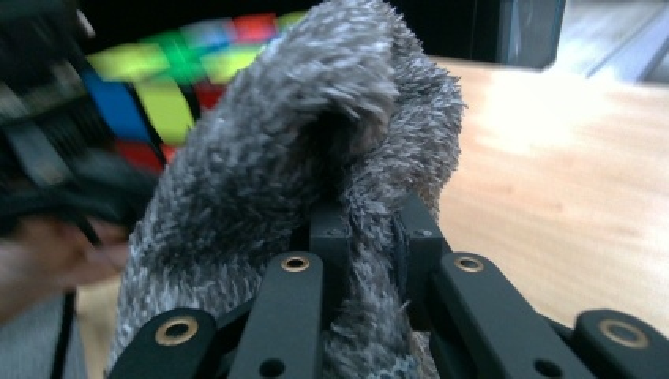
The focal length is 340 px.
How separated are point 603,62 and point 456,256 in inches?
85.57

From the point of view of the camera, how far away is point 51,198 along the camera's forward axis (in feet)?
0.348

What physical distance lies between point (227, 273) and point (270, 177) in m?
0.026

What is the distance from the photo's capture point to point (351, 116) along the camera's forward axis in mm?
78

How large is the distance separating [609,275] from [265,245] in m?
0.249

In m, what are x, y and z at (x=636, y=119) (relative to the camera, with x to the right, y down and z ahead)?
(0.309, -0.071, 0.347)

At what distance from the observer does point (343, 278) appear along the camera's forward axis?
0.074 m

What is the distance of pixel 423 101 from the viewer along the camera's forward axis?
97 millimetres

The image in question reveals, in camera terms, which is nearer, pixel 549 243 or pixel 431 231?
pixel 431 231

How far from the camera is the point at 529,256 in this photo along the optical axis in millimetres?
251

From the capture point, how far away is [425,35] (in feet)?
4.561

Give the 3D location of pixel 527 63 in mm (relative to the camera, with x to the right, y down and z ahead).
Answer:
(938, -604, 1645)

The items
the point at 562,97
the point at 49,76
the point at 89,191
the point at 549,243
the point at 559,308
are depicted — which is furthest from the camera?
the point at 562,97

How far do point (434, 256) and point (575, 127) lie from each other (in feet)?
1.241

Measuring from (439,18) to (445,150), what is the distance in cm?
143.9

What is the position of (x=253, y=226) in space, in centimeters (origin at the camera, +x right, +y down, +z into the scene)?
(-1.9, 0.9, 8.3)

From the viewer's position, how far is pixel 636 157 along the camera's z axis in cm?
30.6

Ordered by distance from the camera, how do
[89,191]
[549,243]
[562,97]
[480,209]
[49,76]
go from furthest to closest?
1. [562,97]
2. [480,209]
3. [549,243]
4. [49,76]
5. [89,191]

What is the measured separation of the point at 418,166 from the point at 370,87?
2.7 centimetres

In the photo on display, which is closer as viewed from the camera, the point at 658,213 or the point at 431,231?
the point at 431,231

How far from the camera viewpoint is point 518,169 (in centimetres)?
32.8

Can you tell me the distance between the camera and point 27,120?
13.4cm

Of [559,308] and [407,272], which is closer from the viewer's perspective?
[407,272]
